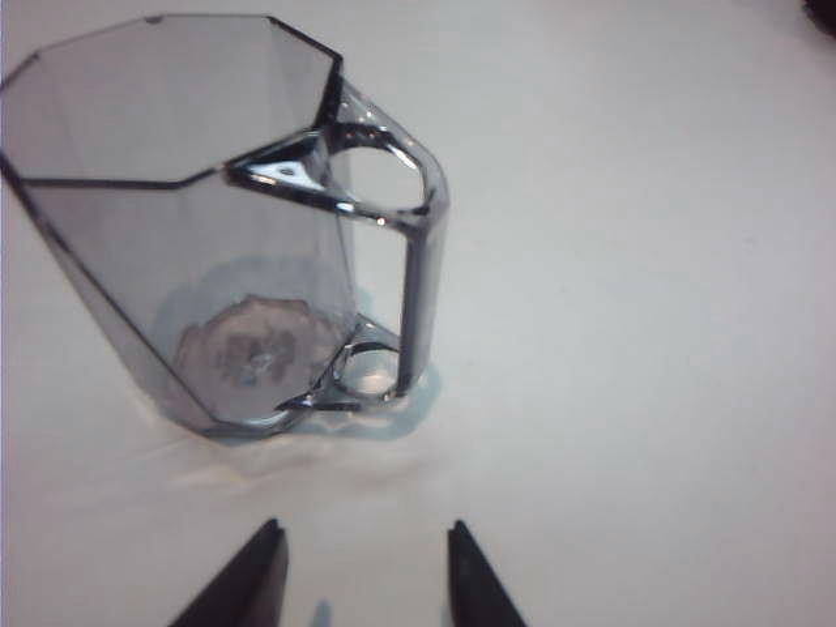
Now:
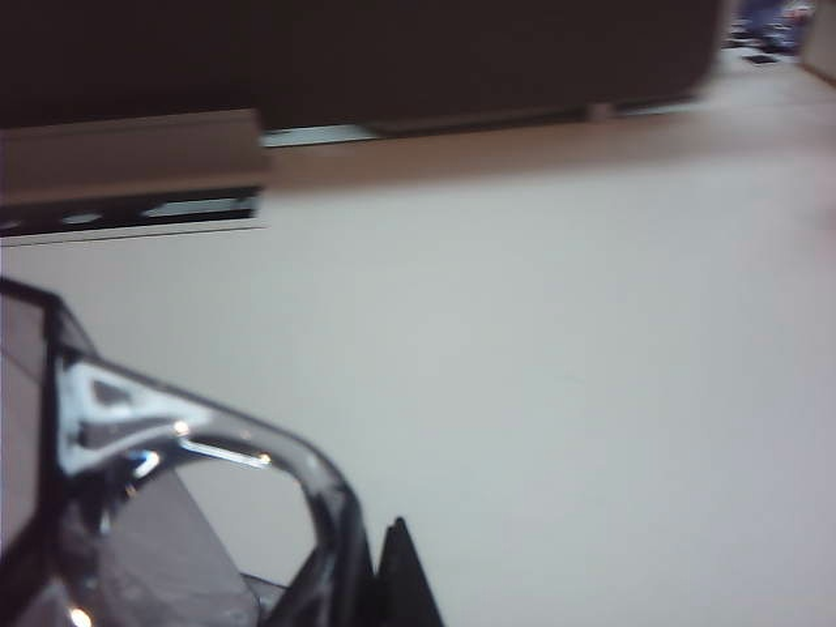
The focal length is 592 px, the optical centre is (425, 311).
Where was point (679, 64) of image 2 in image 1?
out of view
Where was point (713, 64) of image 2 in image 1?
out of view
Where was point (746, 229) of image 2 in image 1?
out of view
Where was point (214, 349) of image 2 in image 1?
out of view
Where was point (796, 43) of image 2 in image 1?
out of view
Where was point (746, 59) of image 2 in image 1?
out of view
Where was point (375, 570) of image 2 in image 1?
on the gripper
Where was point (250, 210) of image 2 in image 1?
out of view
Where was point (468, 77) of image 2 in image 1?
out of view
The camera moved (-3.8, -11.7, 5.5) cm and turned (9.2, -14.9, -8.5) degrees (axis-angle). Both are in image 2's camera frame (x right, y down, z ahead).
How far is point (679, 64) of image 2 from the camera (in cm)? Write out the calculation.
Same point in image 1: out of view, so can't triangulate
Depth ≈ 52.1 cm
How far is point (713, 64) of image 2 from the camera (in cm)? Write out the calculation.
Same point in image 1: out of view, so can't triangulate
Depth ≈ 52.3 cm
